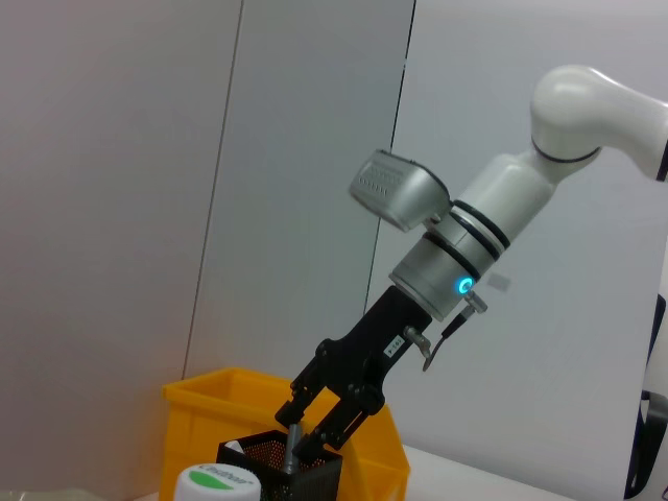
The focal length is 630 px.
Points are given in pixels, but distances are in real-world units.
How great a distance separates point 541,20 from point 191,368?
2.254ft

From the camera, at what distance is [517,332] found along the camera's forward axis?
90.9 cm

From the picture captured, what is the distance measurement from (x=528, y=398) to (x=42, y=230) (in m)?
0.683

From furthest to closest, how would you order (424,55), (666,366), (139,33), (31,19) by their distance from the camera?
(666,366)
(424,55)
(139,33)
(31,19)

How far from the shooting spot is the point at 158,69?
0.564 m

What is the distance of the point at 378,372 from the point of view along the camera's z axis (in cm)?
47.5

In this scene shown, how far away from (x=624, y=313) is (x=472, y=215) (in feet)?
1.581

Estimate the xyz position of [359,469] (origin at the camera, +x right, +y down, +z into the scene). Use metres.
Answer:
(0.027, 0.180, 0.533)

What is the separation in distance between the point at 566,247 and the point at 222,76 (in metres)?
0.528

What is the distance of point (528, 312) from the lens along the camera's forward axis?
0.903 meters

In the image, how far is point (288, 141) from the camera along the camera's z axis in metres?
0.758

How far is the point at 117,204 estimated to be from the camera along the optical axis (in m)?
0.548

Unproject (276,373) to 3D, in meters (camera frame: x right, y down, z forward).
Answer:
(-0.065, 0.153, 0.810)

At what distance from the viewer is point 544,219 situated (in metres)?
0.900

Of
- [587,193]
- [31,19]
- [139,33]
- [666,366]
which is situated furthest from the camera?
[666,366]

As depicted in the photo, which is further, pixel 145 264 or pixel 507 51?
pixel 507 51

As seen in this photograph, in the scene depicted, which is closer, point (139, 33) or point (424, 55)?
point (139, 33)

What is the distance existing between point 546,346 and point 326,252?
334 millimetres

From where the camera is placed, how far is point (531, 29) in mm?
924

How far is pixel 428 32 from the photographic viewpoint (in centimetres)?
98.9

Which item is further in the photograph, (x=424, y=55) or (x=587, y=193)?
(x=424, y=55)

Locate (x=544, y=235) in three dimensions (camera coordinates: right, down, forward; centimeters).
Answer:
(30.6, -2.6, 89.9)

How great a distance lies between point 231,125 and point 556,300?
0.515 meters
